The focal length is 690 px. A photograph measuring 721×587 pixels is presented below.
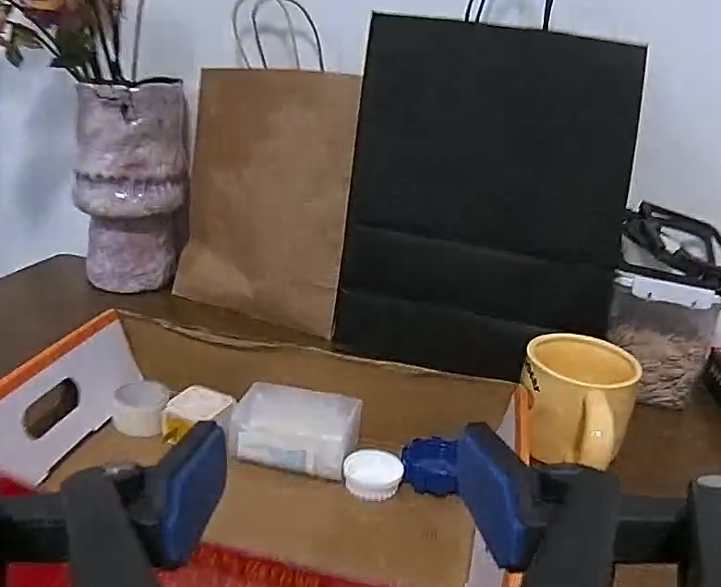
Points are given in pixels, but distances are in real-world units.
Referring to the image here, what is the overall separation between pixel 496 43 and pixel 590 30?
13.8 centimetres

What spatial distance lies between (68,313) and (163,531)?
26.57 inches

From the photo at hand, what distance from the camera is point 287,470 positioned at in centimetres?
47.6

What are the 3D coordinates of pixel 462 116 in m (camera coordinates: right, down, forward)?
(0.091, -0.156, 0.591)

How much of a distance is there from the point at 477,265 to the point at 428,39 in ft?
0.688

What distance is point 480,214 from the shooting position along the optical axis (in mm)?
609

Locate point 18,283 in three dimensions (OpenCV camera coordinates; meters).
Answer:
(-0.414, -0.010, 0.764)

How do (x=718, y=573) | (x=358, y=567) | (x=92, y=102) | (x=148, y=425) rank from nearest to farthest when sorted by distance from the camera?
1. (x=718, y=573)
2. (x=358, y=567)
3. (x=148, y=425)
4. (x=92, y=102)

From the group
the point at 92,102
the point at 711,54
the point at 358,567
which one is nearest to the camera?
the point at 358,567

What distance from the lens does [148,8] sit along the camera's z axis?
77.2 centimetres

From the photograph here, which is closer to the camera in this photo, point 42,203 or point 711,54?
point 711,54

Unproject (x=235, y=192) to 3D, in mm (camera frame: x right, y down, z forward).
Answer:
(-136, -109, 737)

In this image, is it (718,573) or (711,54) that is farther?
(711,54)

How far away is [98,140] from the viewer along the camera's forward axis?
2.298 ft

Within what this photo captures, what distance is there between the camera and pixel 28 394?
16.77 inches

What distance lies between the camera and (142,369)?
0.555m

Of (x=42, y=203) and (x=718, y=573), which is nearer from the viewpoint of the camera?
(x=718, y=573)

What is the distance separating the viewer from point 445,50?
22.90 inches

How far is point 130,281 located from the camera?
2.530 ft

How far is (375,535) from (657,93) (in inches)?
19.72

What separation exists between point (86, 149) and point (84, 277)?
173mm

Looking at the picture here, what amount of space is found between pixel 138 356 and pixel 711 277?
50.8 centimetres

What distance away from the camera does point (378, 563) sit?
39.9 cm
